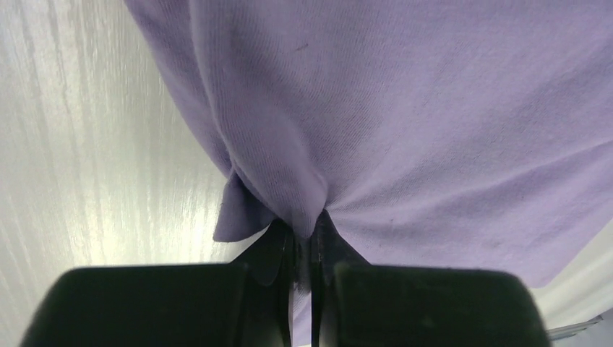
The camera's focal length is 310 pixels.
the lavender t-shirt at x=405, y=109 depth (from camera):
13.4cm
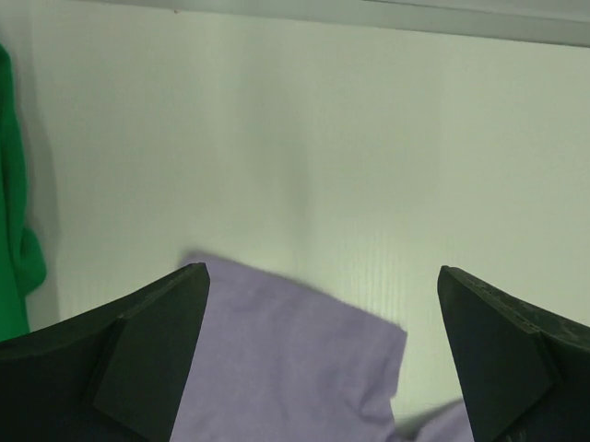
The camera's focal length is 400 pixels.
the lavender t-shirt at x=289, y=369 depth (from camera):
29.4cm
